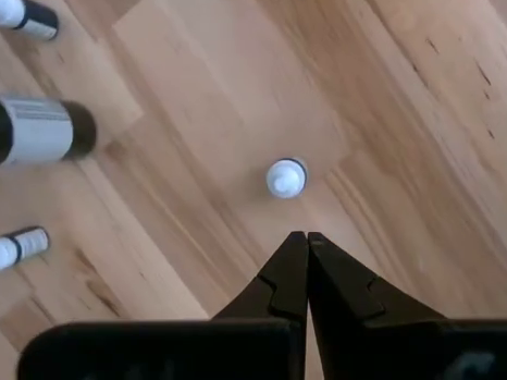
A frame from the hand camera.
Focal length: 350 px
Determine how far the end effector tips are from the white-capped dropper bottle located at (2, 250). Answer in meters. A rough figure will do. Format: JSON
=> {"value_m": 0.18}
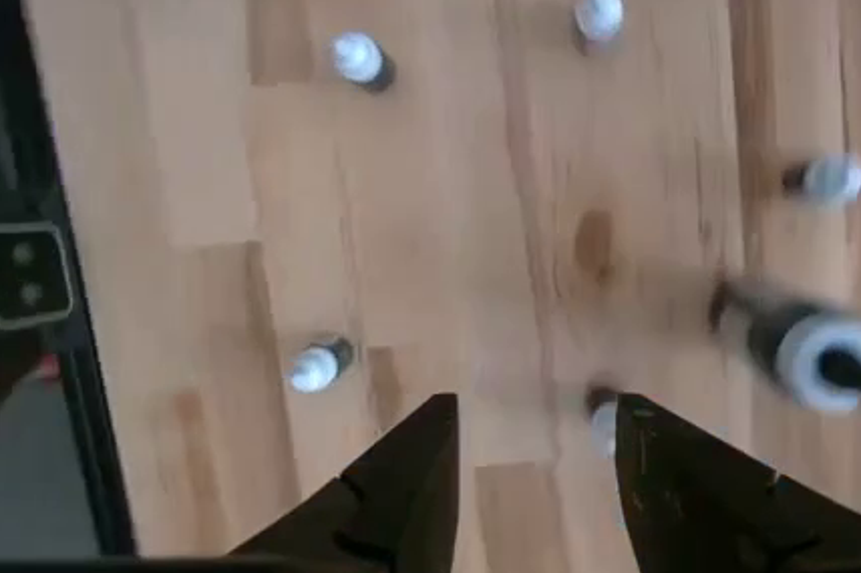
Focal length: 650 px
Determine how far the end effector tips are from the white cap located at (598, 13). Answer in meters. A rough figure will do. Format: JSON
=> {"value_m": 0.19}
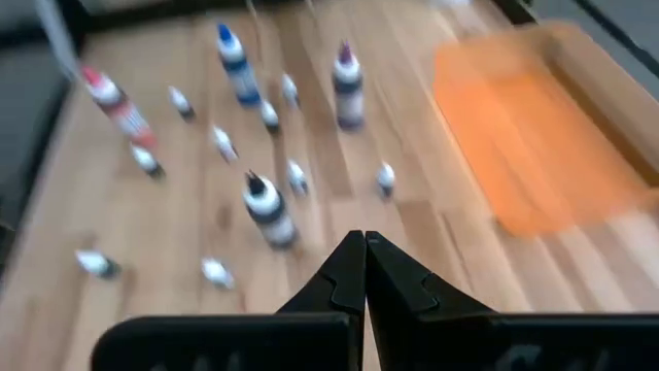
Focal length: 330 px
Determine how far the end effector tips are from the orange tray located at (550, 113). Answer in meters. A rough figure will do. Format: JSON
=> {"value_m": 0.43}
